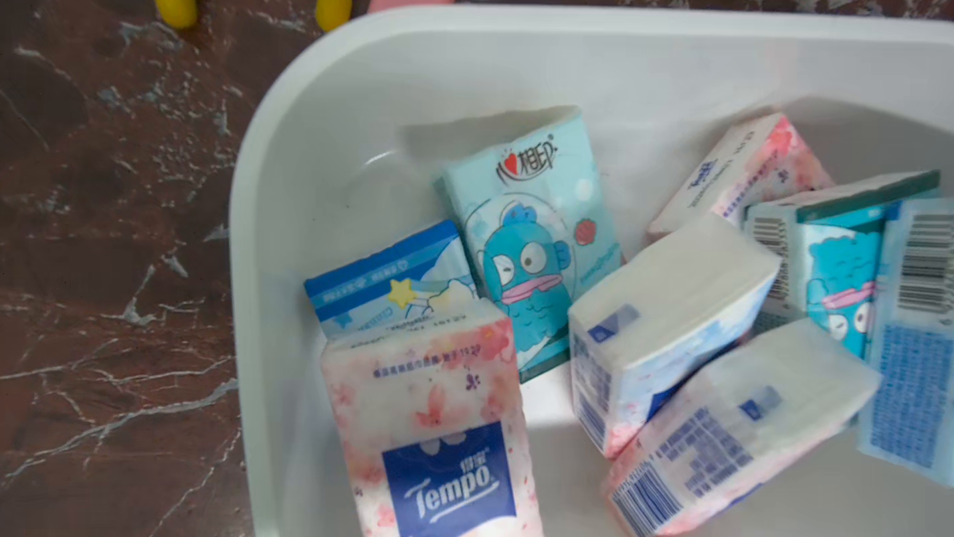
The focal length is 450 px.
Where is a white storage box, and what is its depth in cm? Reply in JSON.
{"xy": [894, 93], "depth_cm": 14.9}
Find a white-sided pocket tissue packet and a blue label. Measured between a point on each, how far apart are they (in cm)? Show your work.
White-sided pocket tissue packet: at (778, 394), depth ≈ 12.1 cm
Blue label: at (453, 486), depth ≈ 12.5 cm
Difference in the image plane ≈ 9.1 cm
Depth difference = 12.5 - 12.1 = 0.4 cm
Straight-line distance = √(difference in the image plane² + depth difference²) = √(9.1² + 0.4²) = 9.1 cm
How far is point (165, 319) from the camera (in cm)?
16.3
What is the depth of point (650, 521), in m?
0.152
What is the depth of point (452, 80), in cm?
13.1
